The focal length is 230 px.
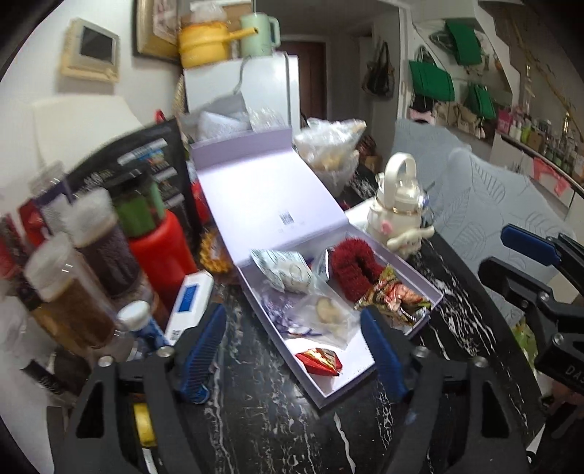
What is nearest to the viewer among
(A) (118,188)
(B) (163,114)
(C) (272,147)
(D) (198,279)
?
(A) (118,188)

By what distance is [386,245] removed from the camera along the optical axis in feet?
1.075

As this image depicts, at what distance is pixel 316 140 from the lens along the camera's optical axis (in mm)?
465

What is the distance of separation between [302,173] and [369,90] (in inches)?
82.89

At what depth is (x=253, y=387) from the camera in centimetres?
24.2

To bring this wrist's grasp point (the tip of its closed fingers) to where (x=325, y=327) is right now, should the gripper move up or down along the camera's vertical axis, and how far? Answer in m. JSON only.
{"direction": "down", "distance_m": 0.072}

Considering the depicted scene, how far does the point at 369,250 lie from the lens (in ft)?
1.020

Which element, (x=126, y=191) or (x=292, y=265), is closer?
(x=126, y=191)

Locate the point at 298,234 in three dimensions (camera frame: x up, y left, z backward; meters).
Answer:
(0.020, -0.013, -0.371)

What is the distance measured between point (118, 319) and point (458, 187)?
740mm

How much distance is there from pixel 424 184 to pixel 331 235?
23.69 inches

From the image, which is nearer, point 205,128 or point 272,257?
point 272,257

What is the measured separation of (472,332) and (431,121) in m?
1.924

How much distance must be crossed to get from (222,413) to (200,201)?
1.209ft

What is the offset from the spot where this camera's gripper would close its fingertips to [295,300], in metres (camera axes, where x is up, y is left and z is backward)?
(-0.039, -0.007, -0.173)

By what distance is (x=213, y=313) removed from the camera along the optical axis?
0.332ft

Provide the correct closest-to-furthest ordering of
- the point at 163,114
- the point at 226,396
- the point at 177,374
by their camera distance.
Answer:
the point at 177,374
the point at 226,396
the point at 163,114

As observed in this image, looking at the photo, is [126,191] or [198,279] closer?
[126,191]

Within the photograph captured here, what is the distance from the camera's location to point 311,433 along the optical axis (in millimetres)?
193

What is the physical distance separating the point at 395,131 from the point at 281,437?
1.132 meters

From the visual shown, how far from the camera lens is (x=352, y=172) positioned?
559mm

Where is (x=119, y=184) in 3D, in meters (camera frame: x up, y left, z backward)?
(0.068, 0.187, -0.185)

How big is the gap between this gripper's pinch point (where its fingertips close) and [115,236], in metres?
0.180

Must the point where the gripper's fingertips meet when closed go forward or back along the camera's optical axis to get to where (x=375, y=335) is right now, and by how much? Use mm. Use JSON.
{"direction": "back", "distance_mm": 39}

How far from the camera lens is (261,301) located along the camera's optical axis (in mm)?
321

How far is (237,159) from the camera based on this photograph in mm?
430

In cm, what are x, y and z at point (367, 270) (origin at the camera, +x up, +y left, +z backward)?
(-3.4, -11.1, -31.2)
